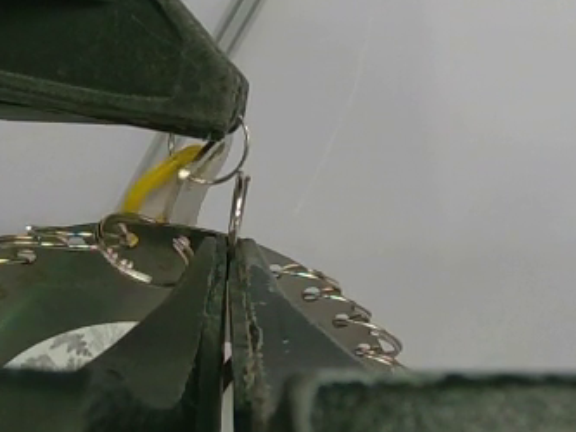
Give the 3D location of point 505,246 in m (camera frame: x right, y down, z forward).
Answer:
(0.221, 0.030, 0.712)

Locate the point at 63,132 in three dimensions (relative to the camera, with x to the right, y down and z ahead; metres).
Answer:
(-0.284, -0.106, 0.833)

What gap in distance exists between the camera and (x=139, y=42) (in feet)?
0.440

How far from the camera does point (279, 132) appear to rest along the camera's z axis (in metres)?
0.869

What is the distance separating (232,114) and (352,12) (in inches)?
28.52

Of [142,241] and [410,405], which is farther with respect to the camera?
[142,241]

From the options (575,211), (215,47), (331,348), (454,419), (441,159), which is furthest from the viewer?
(441,159)

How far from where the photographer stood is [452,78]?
747mm

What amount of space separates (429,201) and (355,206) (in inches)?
3.60

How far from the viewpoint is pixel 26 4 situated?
136mm

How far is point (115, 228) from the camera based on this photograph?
14.6 centimetres

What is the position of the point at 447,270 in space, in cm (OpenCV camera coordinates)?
(16.9, 5.7, 74.5)

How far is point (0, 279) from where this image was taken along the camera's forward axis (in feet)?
0.478

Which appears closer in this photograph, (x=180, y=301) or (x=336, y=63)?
(x=180, y=301)

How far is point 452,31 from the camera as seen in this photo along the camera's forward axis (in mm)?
747

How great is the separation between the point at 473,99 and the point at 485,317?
22.9cm

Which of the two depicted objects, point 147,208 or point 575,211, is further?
point 575,211

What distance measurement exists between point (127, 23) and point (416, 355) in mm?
676

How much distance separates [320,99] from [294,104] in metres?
0.038

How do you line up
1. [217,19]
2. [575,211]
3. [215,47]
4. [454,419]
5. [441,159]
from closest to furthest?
[454,419]
[215,47]
[575,211]
[441,159]
[217,19]

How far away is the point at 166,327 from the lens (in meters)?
0.095

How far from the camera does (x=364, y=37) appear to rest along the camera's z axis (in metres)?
0.807

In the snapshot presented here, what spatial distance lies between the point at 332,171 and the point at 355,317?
26.40 inches
